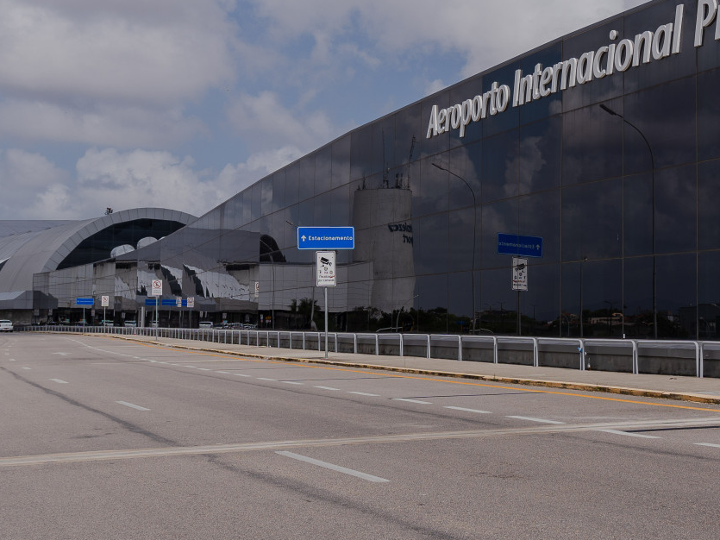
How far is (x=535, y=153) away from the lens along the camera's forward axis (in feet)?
128

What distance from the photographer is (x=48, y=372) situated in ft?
113

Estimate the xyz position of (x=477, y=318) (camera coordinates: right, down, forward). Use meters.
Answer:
(4.62, 1.91, 42.60)

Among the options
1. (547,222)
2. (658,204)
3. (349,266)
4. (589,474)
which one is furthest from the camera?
(349,266)

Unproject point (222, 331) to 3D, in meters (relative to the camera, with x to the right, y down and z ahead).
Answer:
(-7.95, 3.62, 67.28)

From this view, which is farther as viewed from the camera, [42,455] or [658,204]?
[658,204]

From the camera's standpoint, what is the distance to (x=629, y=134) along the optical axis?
3300cm

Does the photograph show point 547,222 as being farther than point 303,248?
No

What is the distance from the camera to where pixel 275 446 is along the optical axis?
13.4 m

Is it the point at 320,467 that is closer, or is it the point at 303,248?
the point at 320,467

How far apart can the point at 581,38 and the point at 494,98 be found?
6319 mm

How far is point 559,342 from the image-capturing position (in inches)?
1197

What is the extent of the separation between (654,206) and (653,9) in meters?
6.12

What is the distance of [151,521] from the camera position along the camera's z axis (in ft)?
28.8

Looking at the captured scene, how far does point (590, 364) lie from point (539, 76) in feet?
43.5

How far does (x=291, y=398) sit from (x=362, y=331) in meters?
30.4

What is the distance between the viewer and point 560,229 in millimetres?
36890

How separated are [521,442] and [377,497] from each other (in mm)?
4093

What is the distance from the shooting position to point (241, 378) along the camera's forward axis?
1160 inches

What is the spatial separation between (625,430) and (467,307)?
29.1 metres

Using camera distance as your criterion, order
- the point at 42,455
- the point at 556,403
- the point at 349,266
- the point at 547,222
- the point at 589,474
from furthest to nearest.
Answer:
the point at 349,266 → the point at 547,222 → the point at 556,403 → the point at 42,455 → the point at 589,474

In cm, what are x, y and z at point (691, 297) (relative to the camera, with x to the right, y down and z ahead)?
(929, 79, 2977)

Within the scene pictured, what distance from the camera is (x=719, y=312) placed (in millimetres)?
28398
